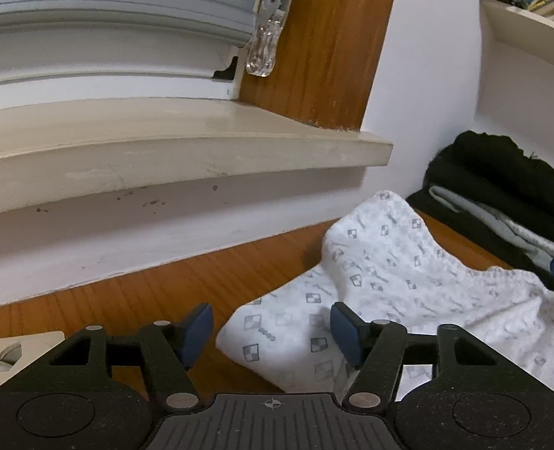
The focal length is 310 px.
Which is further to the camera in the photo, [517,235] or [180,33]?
[517,235]

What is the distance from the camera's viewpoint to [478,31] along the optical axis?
45.1 centimetres

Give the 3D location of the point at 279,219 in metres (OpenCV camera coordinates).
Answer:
(0.003, -0.005, 0.302)

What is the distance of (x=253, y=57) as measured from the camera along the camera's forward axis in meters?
0.251

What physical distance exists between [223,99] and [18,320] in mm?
273

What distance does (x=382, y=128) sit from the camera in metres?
0.352

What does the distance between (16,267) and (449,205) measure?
1.998 ft

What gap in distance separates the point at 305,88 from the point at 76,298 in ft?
0.803

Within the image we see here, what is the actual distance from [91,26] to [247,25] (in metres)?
0.137

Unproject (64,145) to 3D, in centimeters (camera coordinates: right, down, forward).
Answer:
(-9.4, -3.6, 11.1)

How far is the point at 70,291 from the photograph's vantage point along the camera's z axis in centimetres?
17.7

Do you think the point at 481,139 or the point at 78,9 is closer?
the point at 78,9

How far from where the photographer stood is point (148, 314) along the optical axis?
183mm

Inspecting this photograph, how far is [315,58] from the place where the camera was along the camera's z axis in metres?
0.239

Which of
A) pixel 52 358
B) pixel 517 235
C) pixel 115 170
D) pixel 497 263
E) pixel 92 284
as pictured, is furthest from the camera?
pixel 517 235

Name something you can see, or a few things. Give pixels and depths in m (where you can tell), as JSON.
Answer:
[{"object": "wooden table", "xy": [167, 295], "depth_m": 0.203}, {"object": "window sill", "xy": [142, 145]}, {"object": "bookshelf", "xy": [549, 0]}]

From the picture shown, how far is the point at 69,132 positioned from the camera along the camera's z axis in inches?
5.06

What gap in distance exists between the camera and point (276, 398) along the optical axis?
0.062 metres
